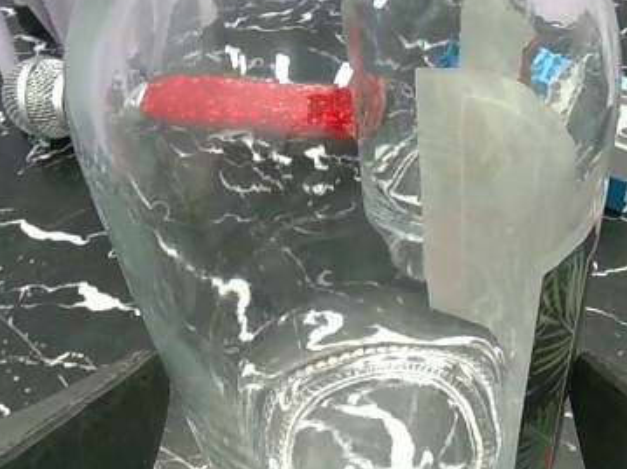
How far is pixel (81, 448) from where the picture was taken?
Pixel (81, 448) has a depth from the camera of 107 millimeters.
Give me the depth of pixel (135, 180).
Measured from the camera, pixel (135, 180) is 91 millimeters away.
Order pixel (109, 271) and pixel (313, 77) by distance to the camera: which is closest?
Checking pixel (109, 271) against pixel (313, 77), the one with less depth is pixel (313, 77).
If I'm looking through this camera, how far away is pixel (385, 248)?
Measured from the camera, pixel (385, 248) is 86 millimeters away.
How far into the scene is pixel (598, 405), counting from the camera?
From where the picture was taken, pixel (598, 405) is about 127 millimeters away.
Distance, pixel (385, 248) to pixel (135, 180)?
Pixel (385, 248) and pixel (135, 180) are 33 millimeters apart.
